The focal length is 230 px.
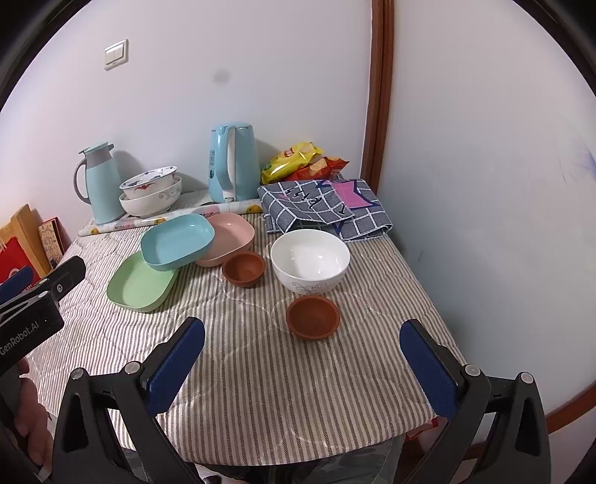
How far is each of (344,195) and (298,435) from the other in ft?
1.564

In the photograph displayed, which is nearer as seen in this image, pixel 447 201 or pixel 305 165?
pixel 447 201

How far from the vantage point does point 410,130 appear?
1.632 ft

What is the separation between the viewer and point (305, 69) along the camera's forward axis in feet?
1.664

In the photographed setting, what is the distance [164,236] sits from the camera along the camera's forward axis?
40.4 cm

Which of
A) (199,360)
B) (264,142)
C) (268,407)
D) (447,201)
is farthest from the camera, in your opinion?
(264,142)

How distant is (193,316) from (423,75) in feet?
2.311

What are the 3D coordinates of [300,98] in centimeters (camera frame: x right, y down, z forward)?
(-0.8, -45.6, 56.6)

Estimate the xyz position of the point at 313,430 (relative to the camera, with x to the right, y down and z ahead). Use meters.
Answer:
(0.012, 0.200, 0.202)

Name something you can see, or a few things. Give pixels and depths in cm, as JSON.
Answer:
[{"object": "blue plate", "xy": [178, 242], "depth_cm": 39.6}, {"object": "white bowl", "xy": [310, 261], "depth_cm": 39.2}, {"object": "pink plate", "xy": [233, 236], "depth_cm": 47.2}]

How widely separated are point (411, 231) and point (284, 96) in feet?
1.739

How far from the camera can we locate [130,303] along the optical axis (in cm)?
31.4

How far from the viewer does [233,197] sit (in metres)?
0.540

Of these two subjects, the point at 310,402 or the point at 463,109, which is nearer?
the point at 310,402

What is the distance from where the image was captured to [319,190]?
0.515 metres

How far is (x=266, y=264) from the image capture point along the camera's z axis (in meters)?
0.411

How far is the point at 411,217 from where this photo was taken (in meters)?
0.574

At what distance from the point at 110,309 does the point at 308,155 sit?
0.579 meters
